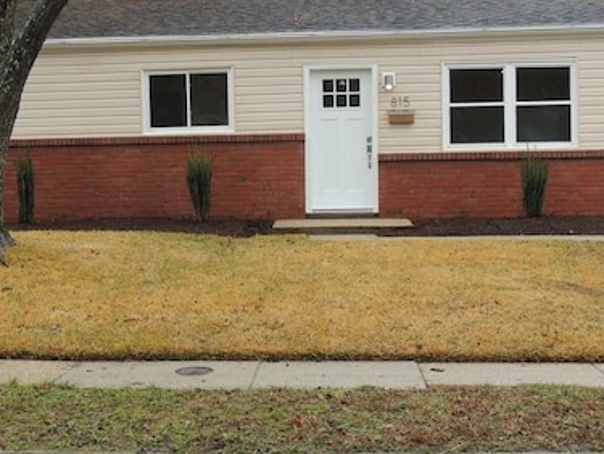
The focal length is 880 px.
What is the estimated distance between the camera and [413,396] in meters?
6.20

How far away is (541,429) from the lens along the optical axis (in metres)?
5.51

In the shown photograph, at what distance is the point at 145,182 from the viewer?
15.8 metres

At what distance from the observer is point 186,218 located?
15606 mm

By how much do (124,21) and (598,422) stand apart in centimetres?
1310

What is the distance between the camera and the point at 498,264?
10830 millimetres

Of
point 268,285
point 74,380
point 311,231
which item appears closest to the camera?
point 74,380

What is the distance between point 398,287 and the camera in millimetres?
9614

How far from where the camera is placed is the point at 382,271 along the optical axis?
34.3ft

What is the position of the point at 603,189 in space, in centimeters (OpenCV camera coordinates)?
(518, -66, 1576)

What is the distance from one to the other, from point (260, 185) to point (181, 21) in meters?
3.53

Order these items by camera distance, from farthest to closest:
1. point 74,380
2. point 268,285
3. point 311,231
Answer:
point 311,231, point 268,285, point 74,380

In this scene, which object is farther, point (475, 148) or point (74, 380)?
point (475, 148)

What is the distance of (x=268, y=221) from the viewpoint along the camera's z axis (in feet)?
50.4

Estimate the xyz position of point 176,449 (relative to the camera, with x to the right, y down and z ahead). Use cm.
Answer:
(-73, 130, 509)

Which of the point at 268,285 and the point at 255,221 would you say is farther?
the point at 255,221

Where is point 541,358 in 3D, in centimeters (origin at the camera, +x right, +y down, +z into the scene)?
(195, 107, 742)

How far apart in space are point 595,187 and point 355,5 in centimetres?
556

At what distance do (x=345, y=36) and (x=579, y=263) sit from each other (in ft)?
20.9

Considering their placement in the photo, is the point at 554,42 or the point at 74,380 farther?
the point at 554,42

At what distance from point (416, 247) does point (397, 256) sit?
826 millimetres

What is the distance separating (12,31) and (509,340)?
6870 mm

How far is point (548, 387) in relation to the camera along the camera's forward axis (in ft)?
21.3
